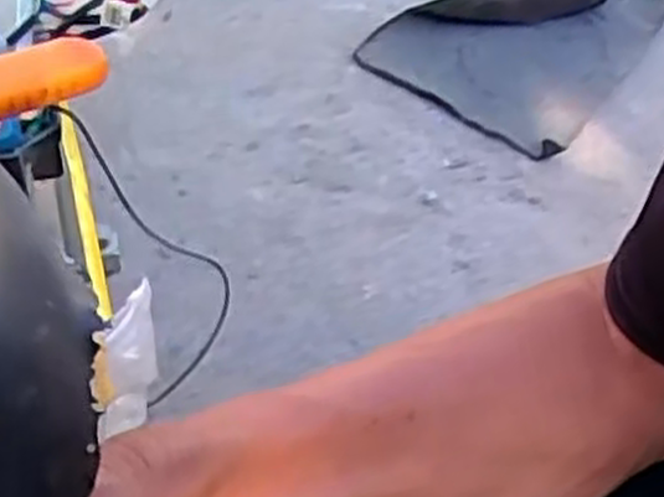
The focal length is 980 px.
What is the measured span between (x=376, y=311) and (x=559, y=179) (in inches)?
13.75

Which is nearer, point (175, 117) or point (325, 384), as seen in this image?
point (325, 384)

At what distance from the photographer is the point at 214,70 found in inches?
55.29

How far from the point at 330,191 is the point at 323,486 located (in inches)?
36.93

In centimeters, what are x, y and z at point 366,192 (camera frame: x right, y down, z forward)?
(4.6, -7.2, 127.4)

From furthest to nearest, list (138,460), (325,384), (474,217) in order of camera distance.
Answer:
(474,217) > (325,384) > (138,460)

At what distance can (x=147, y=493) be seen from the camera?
310mm

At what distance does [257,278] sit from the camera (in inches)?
45.90

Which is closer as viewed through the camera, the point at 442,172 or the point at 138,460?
the point at 138,460

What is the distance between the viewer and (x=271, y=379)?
107.1cm

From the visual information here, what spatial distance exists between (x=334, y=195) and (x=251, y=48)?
1.040 feet

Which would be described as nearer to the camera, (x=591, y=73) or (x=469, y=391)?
(x=469, y=391)

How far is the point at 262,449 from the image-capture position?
33.9cm

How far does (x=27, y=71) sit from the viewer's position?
0.266 metres

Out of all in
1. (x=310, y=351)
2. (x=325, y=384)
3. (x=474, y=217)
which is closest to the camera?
(x=325, y=384)

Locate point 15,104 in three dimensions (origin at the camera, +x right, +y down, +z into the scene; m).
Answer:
(-0.081, -0.037, 0.257)

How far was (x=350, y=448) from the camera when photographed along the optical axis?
0.360m

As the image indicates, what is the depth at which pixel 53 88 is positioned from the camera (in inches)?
10.36

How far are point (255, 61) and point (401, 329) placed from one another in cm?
51.0

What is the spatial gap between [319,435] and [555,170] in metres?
1.029

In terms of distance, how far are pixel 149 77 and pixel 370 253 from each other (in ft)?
1.427

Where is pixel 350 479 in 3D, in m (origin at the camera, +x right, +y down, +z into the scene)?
(0.007, 0.086, 0.360)

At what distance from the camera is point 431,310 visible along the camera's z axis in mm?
1140
